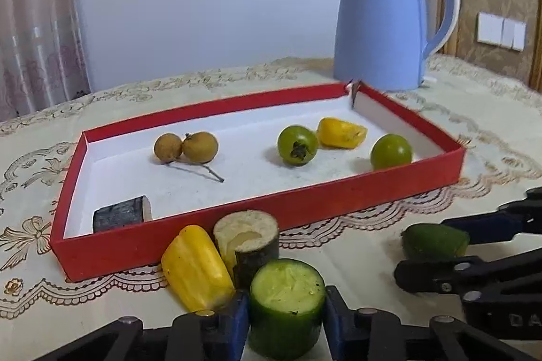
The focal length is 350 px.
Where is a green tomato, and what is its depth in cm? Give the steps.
Position in the image: (298, 142)
Endpoints: (277, 145), (317, 145)
Span in pixels = 317 - 277 = 40 px
Real span ≈ 3.4 cm
Depth = focal length × real span / span in pixels = 350 × 3.4 / 40 = 29.8 cm
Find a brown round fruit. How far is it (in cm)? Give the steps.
Position in the image: (201, 146)
Endpoints: (182, 147), (218, 147)
Span in pixels = 218 - 182 = 36 px
Real span ≈ 3.1 cm
Depth = focal length × real span / span in pixels = 350 × 3.1 / 36 = 30.1 cm
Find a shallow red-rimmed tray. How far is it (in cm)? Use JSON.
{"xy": [115, 165], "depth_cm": 30.9}
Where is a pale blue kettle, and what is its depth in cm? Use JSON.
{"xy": [383, 46], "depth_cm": 48.0}
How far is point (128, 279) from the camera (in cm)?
19.7
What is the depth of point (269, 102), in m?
0.374
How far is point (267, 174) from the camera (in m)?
0.291
